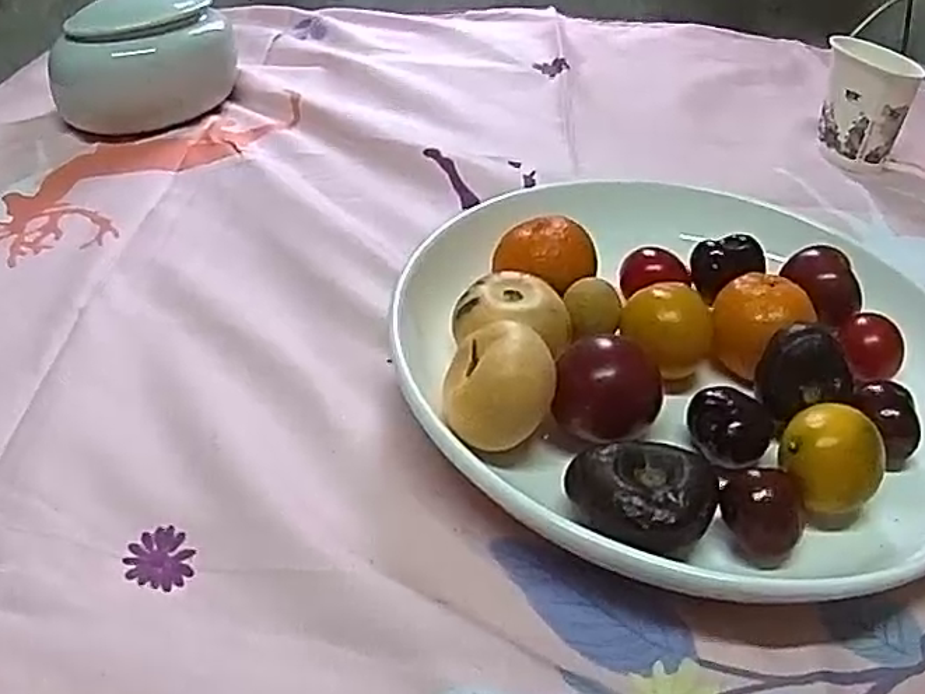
**Teleop here, how wide is the dark wrinkled fruit at pixel (638, 493) so I can set the jaws in cm? Roughly is fine. Answer in a sentence.**
The real width of the dark wrinkled fruit at pixel (638, 493) is roughly 5 cm.

**So how far away from us is the small dark cherry in this picture in cm? Roughly is fine. Tell me briefly.**
The depth of the small dark cherry is 26 cm.

**Tell me the distance from the viewpoint to the pink tablecloth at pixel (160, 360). (Unit: cm) Roughly is fine. Answer in a sentence.**
The estimated depth of the pink tablecloth from the camera is 35 cm.

**Depth-wise, which is further back, the dark red plum or the orange tangerine? Answer in a sentence.**
Between the orange tangerine and the dark red plum, the one that lies farther from the camera is the orange tangerine.

**Between the lid and the yellow-orange fruit at pixel (831, 456), what's closest to the camera? Answer in a sentence.**
In the comparison between the lid and the yellow-orange fruit at pixel (831, 456), the closer to the camera is the yellow-orange fruit.

**If I'm looking through this camera, how far away is the dark wrinkled fruit at pixel (638, 493) in cm? Roughly is fine. Answer in a sentence.**
The depth of the dark wrinkled fruit at pixel (638, 493) is 26 cm.

